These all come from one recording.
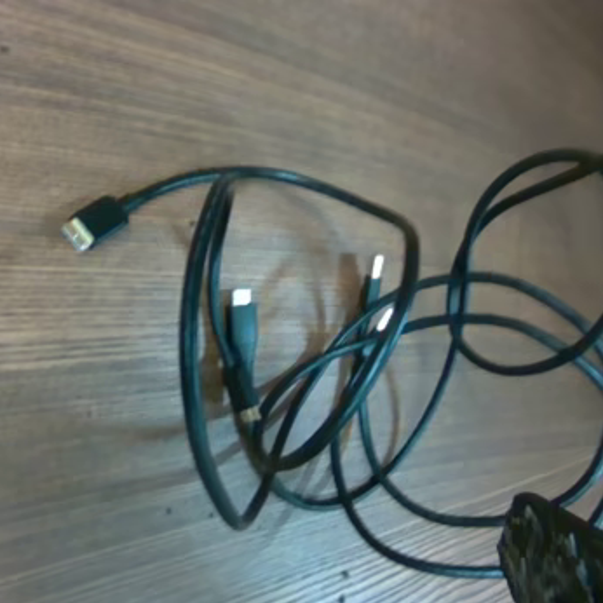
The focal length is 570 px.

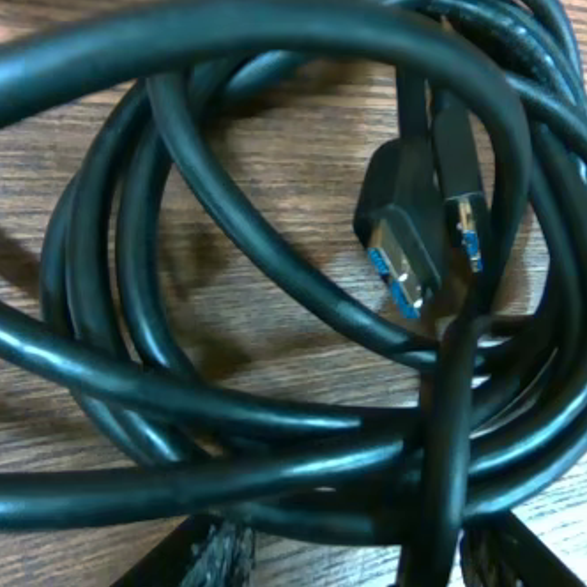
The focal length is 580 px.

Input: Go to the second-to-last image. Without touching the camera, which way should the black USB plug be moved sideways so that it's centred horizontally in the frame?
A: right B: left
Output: A
